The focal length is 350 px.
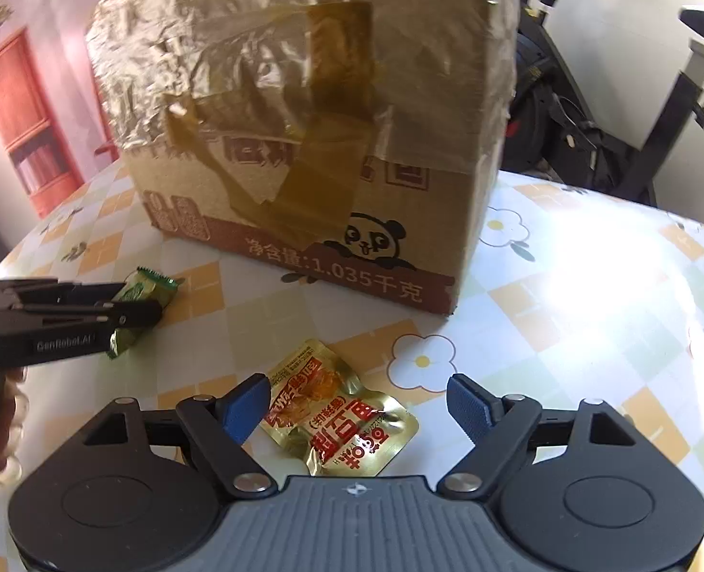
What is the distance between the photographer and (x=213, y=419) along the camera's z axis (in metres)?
0.078

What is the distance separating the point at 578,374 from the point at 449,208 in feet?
0.379

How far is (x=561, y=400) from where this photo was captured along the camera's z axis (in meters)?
0.155

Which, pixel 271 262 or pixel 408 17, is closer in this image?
pixel 408 17

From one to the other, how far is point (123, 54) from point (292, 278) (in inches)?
7.65

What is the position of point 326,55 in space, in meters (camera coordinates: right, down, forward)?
(-0.010, -0.090, 0.119)

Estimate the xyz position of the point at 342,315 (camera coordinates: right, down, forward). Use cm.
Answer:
(-0.6, 1.7, 21.1)

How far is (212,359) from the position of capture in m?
0.197

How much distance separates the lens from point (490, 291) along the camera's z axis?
0.696 feet

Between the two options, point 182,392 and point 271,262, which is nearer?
point 182,392

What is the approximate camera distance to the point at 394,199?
158 millimetres

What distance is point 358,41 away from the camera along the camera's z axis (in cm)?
11.1

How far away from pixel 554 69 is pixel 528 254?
0.798 meters

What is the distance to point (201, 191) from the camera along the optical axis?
220mm

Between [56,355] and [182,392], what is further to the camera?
[182,392]

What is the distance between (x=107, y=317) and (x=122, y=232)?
18.3 centimetres

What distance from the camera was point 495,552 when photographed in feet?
0.124
